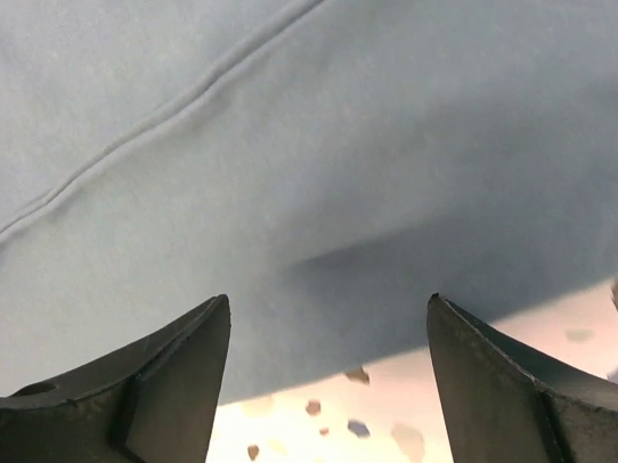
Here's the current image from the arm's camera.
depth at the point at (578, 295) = 138 millimeters
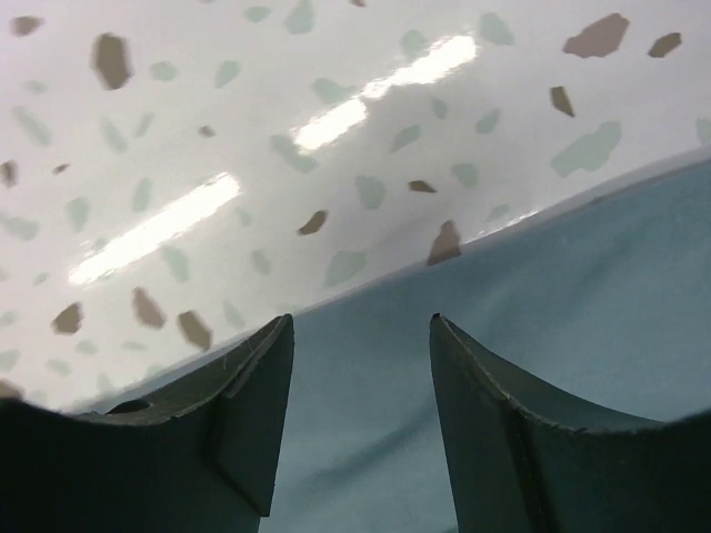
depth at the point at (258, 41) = 156 millimeters
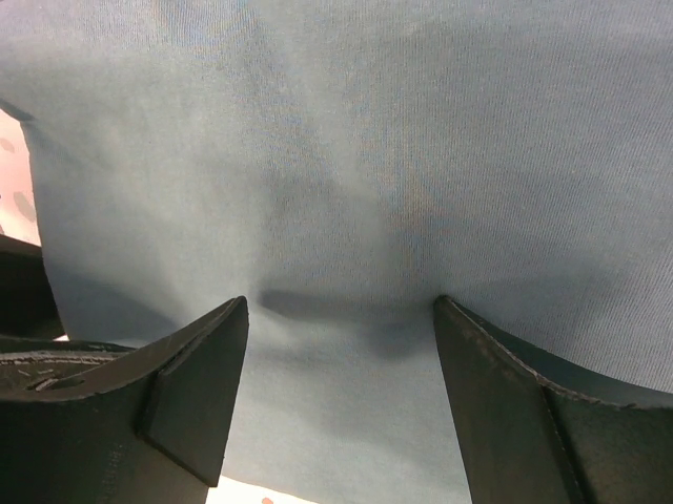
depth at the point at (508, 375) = 85 millimeters
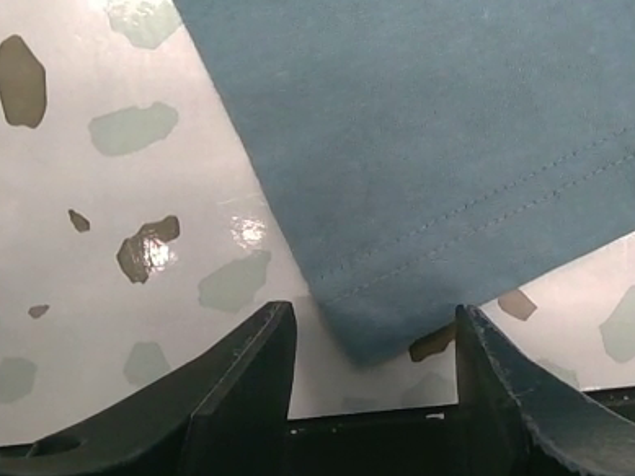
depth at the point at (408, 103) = 145 millimeters
